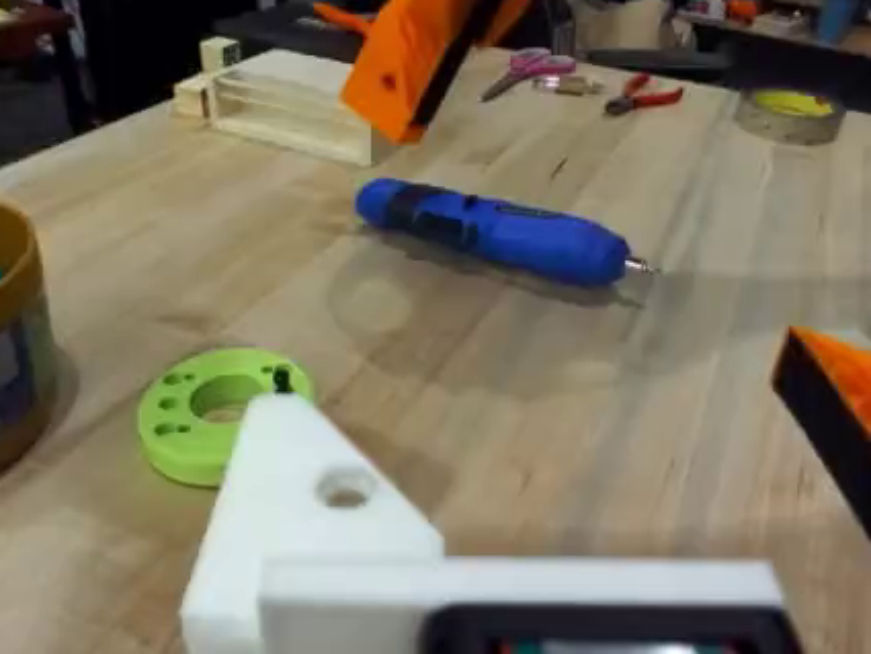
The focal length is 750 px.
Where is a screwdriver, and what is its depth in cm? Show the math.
Position in the image: (496, 232)
Opposite edges: (361, 190), (647, 272)
Size in the image = sqrt((647 - 361)^2 + (272 - 190)^2) = 298 px
Real size: about 22.1 cm
Depth = focal length * real size / size in the image = 750 * 22.1 / 298 = 55.6 cm
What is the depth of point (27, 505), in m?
0.346
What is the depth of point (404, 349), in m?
0.456
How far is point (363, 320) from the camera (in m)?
0.480
